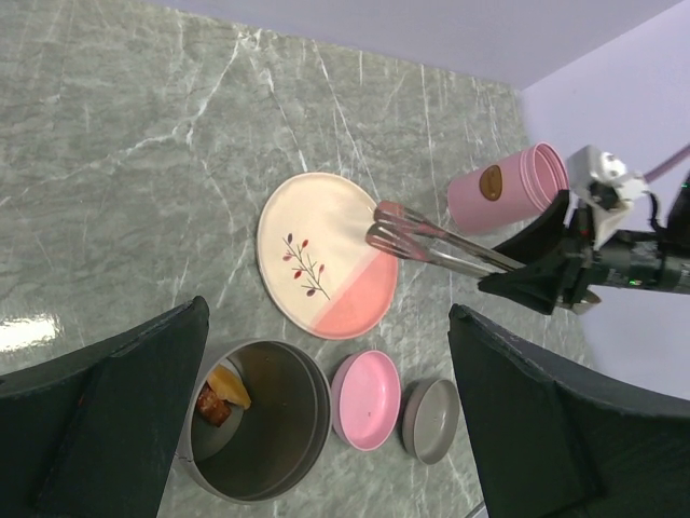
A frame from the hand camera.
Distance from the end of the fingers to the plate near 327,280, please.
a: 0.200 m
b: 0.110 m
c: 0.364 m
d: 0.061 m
c: 0.364 m
